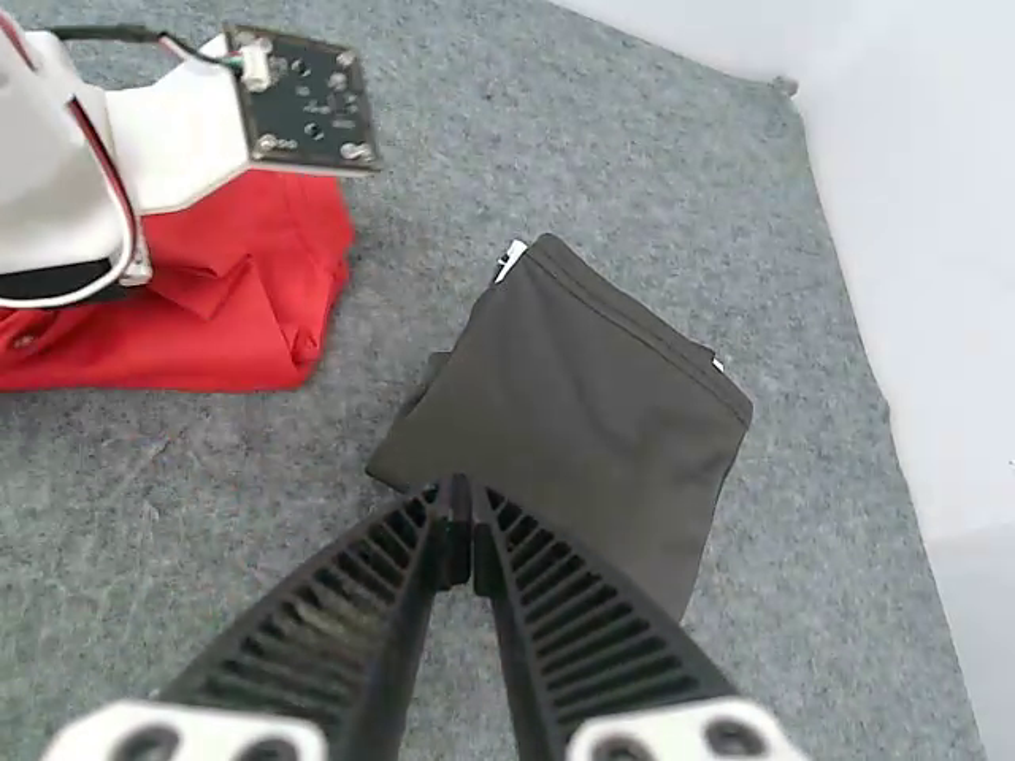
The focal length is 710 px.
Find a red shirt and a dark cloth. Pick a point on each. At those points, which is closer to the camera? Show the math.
Red shirt: at (251, 270), depth: about 30.3 cm
Dark cloth: at (568, 400), depth: about 35.1 cm
Compare the depths: 30.3 < 35.1
Closer: red shirt
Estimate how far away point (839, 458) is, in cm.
49.3
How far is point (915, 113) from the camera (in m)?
0.533
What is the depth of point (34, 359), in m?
0.273
